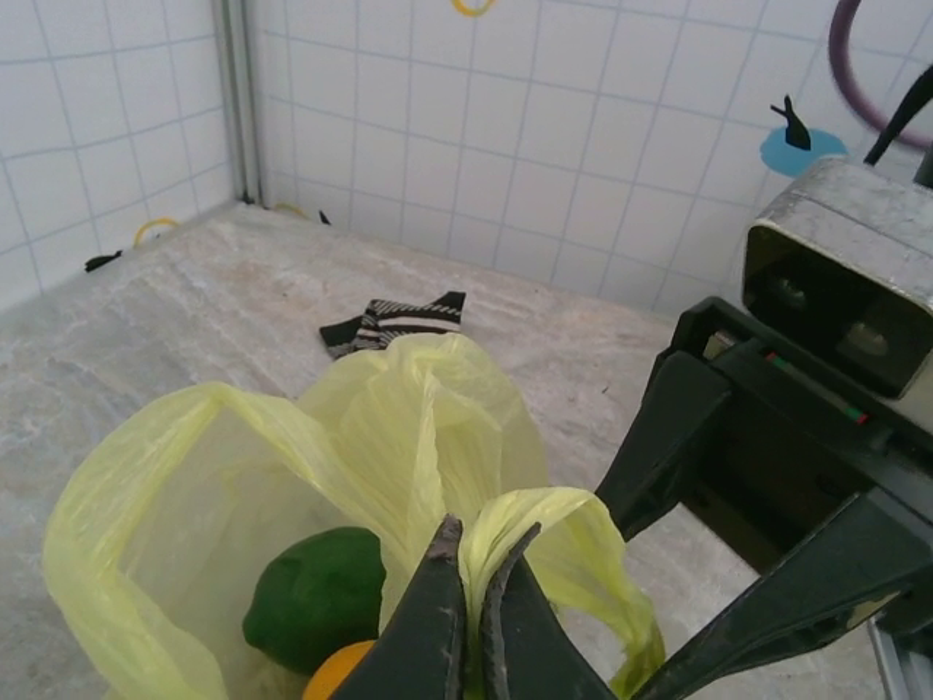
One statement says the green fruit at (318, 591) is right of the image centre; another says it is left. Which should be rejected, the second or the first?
the first

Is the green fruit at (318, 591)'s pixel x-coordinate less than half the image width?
yes

